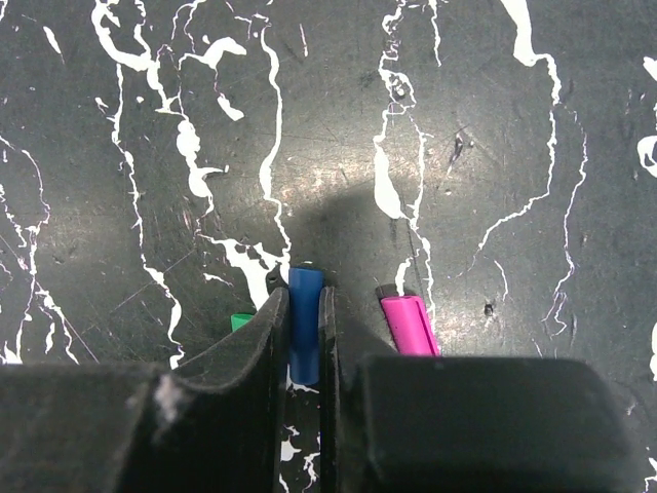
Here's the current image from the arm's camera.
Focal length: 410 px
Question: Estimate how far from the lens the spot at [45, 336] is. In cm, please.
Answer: It's about 15.5 centimetres away.

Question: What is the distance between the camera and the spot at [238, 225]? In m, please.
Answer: The depth is 0.151 metres.

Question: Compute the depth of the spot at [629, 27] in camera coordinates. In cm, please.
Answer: Maybe 14.3 centimetres.

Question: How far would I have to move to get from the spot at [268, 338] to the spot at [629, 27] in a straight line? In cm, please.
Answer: 16.5 centimetres

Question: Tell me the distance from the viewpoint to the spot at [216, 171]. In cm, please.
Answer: Somewhere near 14.9 centimetres.

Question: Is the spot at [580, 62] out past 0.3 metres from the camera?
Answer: No

